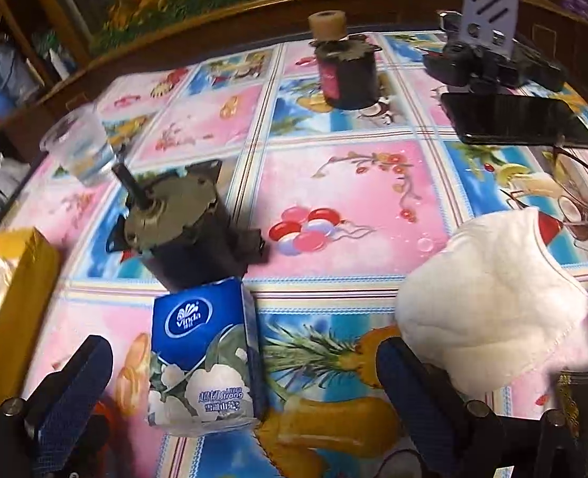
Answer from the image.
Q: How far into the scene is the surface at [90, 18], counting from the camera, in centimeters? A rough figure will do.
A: 96 cm
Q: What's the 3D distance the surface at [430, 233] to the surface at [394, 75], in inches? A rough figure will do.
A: 9 in
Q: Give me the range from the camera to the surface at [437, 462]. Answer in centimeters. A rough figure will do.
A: 6 cm
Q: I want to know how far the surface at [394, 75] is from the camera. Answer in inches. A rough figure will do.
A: 13 in
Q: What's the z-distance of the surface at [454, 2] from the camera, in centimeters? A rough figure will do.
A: 82 cm
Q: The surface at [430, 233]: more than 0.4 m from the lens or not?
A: no
